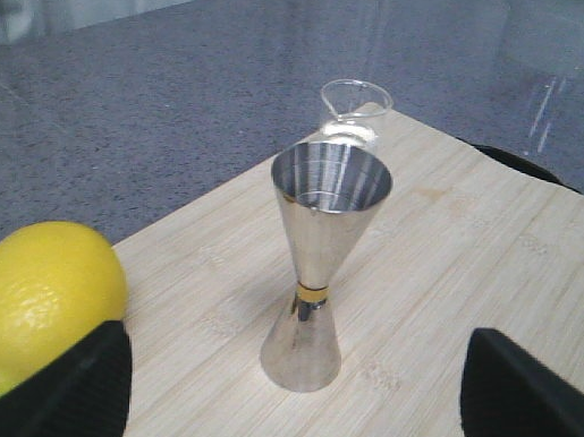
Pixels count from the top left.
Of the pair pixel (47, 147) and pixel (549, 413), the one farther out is pixel (47, 147).
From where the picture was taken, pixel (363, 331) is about 11.9 inches away.
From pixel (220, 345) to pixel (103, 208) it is 6.0 inches.
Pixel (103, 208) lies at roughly 15.2 inches from the camera.
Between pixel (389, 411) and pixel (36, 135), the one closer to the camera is pixel (389, 411).
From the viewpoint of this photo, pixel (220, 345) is 11.3 inches away.
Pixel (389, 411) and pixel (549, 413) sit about 7.7 inches from each other.
